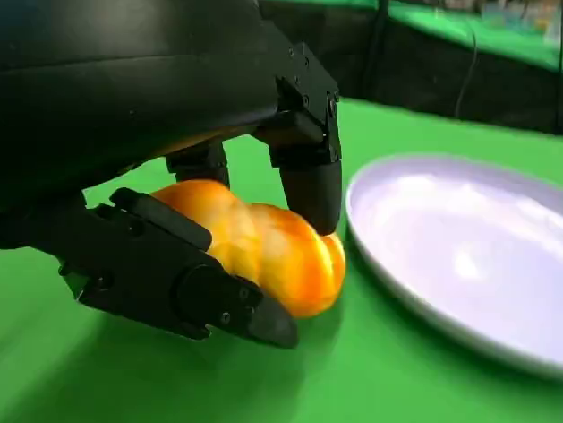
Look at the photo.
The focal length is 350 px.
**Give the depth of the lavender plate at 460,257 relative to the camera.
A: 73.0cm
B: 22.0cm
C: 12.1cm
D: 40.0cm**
B: 22.0cm

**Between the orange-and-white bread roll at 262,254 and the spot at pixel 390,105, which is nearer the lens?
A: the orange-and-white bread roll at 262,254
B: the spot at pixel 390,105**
A: the orange-and-white bread roll at 262,254

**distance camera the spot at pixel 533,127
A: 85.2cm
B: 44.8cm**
A: 85.2cm

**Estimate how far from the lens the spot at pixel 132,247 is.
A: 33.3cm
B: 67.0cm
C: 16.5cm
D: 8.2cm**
D: 8.2cm

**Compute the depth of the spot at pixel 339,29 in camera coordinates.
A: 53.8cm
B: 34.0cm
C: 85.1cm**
C: 85.1cm

